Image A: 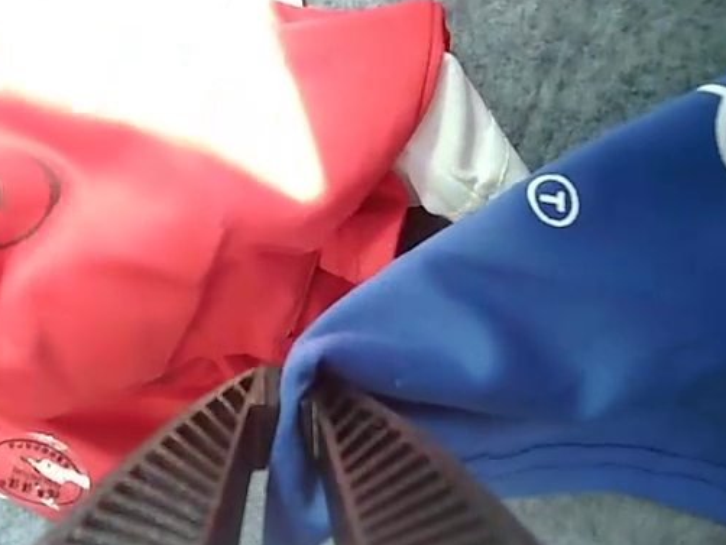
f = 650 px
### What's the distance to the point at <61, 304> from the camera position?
From the viewpoint of this photo, the point at <61, 304> is 148 mm away.

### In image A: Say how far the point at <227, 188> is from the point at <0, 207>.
The distance of the point at <227, 188> from the point at <0, 207> is about 51 mm.

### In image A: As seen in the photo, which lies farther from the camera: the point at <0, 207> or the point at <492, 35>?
Of the point at <0, 207> and the point at <492, 35>, the one farther from the camera is the point at <492, 35>.

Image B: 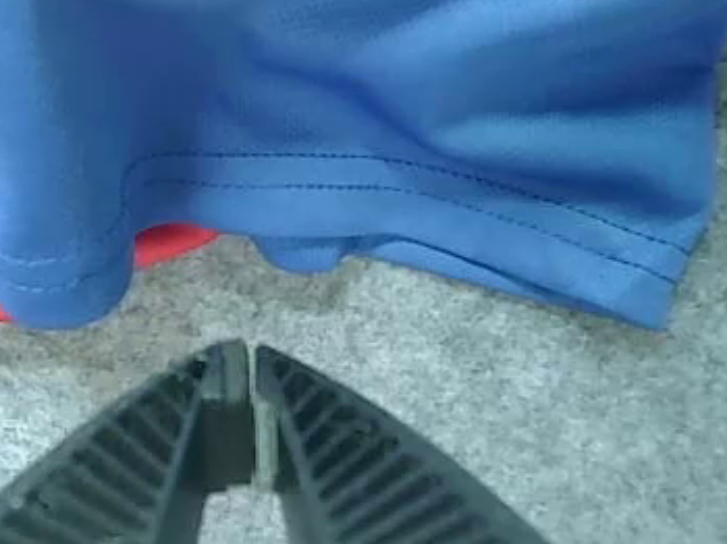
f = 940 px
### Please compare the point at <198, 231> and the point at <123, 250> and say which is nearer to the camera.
Weighing the point at <198, 231> against the point at <123, 250> for camera distance, the nearer is the point at <123, 250>.

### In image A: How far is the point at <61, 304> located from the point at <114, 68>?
A straight line from the point at <61, 304> to the point at <114, 68> would be 55 mm long.

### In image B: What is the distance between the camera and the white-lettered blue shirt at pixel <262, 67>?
The z-distance from the camera to the white-lettered blue shirt at pixel <262, 67> is 171 mm.

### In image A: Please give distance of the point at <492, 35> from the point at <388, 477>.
The 3D distance between the point at <492, 35> and the point at <388, 477> comes to 143 mm.

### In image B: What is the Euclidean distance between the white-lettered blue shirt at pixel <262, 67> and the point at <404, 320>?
The distance from the white-lettered blue shirt at pixel <262, 67> to the point at <404, 320> is 72 mm.

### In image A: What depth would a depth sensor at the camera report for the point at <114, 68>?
The point at <114, 68> is at a depth of 139 mm.

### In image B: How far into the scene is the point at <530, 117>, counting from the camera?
The distance from the camera to the point at <530, 117> comes out to 185 mm.

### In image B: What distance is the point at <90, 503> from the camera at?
The depth of the point at <90, 503> is 95 mm.

